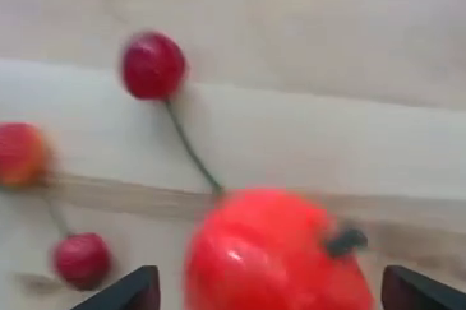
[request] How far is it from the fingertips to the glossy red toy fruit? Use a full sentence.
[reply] The gap between the jaw tips and the glossy red toy fruit is about 0.009 m.
